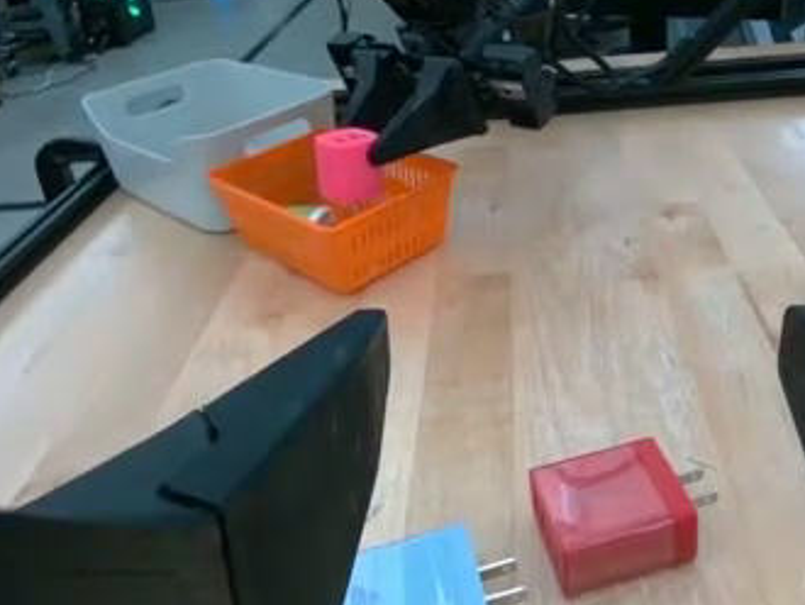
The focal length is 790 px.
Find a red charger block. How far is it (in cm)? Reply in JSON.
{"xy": [608, 496], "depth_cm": 30.5}
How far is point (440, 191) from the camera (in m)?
0.52
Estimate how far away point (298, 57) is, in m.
3.68
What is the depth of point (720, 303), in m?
0.46
